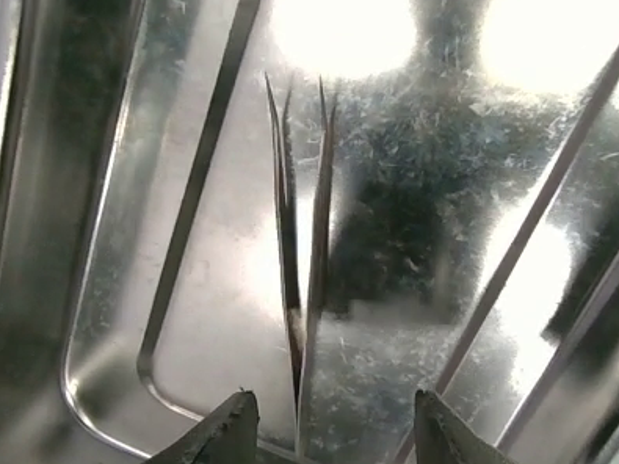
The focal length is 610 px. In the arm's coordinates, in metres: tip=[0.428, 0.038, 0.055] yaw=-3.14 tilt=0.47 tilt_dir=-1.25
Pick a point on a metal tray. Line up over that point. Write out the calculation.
Metal tray: at (588, 105)
Going straight down, the gripper lands at: (363, 326)
Gap right in the picture ~ 0.057 m
Gap up in the picture ~ 0.067 m
Picture right, in the arm's axes = (cos(yaw), sin(yaw)) = (cos(-3.14), sin(-3.14)) = (-1.000, -0.002)
Picture up, in the arm's axes = (-sin(yaw), cos(yaw)) = (0.002, -1.000)
Move = gap right * picture right + gap up * picture up = 0.057 * (-1.000, -0.002) + 0.067 * (0.002, -1.000) = (-0.057, -0.067) m
New position = tip + move = (0.428, 0.038) + (-0.057, -0.067) = (0.371, -0.029) m
Distance to move = sqrt((-0.057)**2 + (-0.067)**2) = 0.088 m
Lined up before moving (within 0.02 m)? 0.088 >= 0.02, so no
